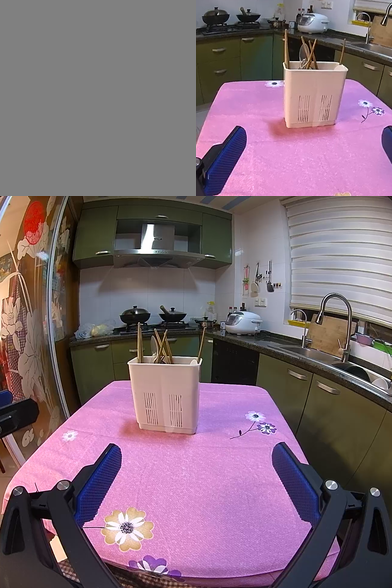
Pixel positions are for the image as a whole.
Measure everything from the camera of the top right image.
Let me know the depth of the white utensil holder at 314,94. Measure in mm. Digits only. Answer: 376
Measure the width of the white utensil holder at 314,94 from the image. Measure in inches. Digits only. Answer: 5.4
